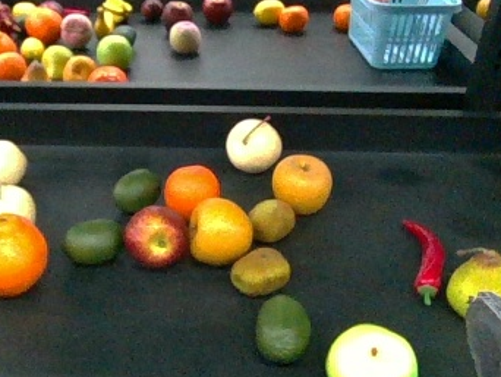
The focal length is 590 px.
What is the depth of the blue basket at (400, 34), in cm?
140.4
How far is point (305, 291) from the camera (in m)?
0.72
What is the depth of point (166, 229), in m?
0.74
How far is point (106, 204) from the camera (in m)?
0.90
